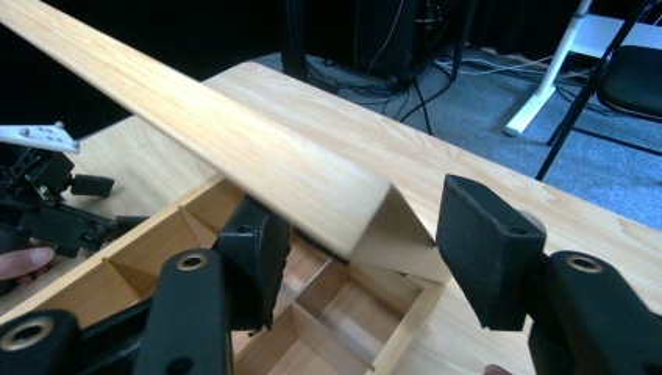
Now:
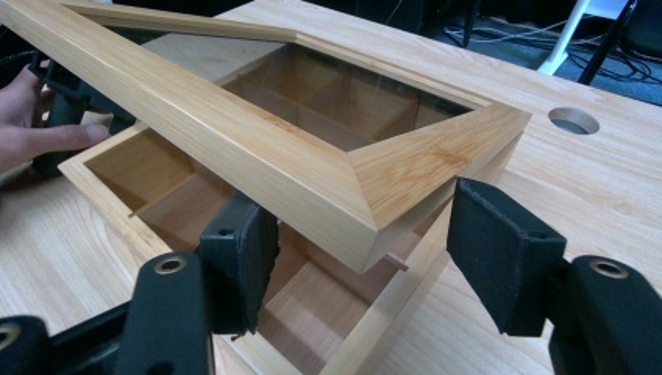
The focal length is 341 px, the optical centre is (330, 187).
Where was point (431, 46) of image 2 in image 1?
[394, 129]
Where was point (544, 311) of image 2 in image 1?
on the gripper
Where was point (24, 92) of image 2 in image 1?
out of view
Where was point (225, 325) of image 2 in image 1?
on the gripper
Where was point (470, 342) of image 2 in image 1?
out of view
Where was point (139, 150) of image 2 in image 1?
[74, 296]
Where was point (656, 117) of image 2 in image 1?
[602, 224]
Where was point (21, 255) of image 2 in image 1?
out of view
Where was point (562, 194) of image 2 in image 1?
hidden
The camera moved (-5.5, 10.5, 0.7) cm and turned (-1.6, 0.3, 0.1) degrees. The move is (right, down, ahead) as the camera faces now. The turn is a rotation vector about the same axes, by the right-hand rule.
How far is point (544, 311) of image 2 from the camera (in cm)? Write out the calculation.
Same point in image 1: it moves with the camera, so can't triangulate
Depth by eye ≈ 7.0 cm
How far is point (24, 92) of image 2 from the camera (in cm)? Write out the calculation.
Same point in image 1: out of view, so can't triangulate
Depth by eye ≈ 28.5 cm
